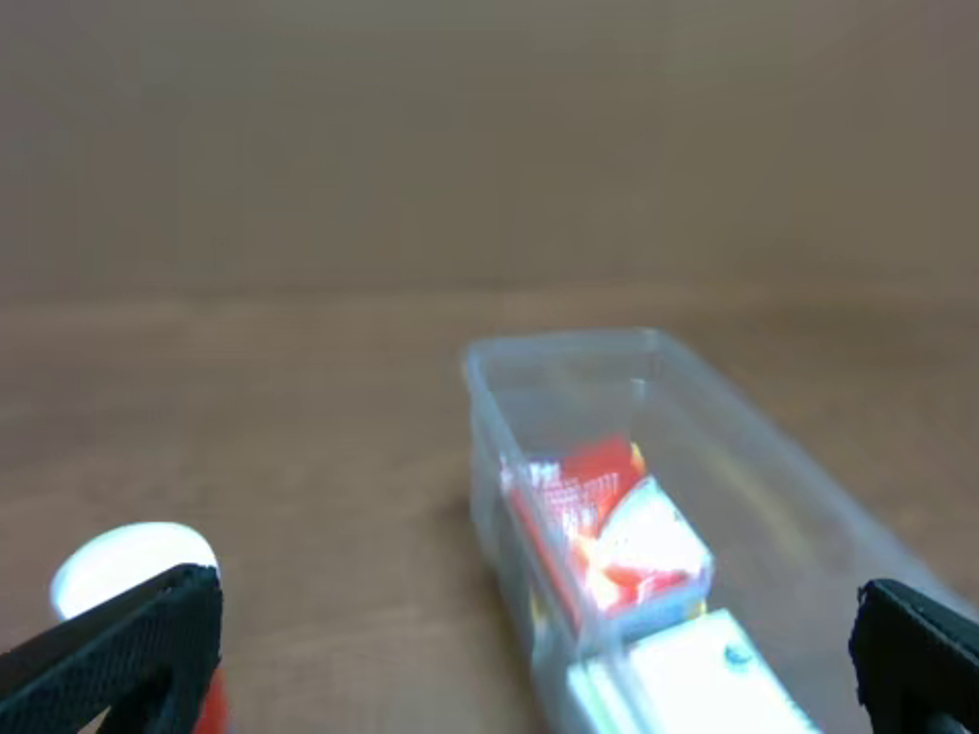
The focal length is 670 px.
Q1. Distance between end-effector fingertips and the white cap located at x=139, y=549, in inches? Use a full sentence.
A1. The gap between the jaw tips and the white cap located at x=139, y=549 is about 5.0 inches.

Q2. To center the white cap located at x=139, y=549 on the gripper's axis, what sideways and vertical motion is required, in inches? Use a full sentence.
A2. The sideways and vertical offset from the gripper's axis to the white cap located at x=139, y=549 is 4.0 inches to the left and 1.7 inches down.

